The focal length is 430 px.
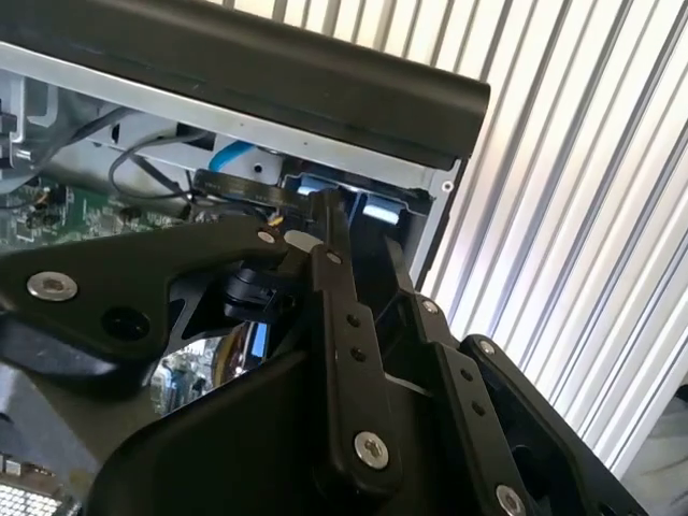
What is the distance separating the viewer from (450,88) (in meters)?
0.17

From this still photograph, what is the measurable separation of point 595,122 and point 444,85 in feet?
0.74

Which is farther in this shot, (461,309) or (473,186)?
(461,309)

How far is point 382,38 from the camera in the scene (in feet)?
1.06

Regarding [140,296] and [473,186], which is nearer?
[140,296]

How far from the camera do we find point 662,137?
32.8cm

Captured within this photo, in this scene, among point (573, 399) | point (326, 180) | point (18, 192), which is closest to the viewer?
point (326, 180)

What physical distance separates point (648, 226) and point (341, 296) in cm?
35.9

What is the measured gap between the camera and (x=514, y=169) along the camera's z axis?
34.5cm

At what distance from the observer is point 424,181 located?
179 mm

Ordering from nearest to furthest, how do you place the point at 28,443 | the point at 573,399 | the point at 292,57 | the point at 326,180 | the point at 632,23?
the point at 28,443
the point at 292,57
the point at 326,180
the point at 632,23
the point at 573,399

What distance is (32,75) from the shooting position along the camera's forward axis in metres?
0.18

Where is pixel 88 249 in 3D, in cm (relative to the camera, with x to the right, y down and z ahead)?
(-4.7, -0.1, 7.8)

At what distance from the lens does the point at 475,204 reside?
357 mm

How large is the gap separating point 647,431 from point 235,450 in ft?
1.60

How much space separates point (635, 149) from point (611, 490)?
1.109ft

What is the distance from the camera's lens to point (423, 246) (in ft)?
0.62

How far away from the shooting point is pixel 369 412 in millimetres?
70

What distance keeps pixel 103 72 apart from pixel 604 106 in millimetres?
340

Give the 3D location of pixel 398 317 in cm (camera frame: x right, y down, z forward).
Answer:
(1.5, 1.7, 12.0)

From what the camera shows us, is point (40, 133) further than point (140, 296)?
Yes

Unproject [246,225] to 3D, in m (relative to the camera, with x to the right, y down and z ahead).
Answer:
(-0.026, -0.009, 0.113)

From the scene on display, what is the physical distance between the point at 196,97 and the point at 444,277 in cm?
26.7
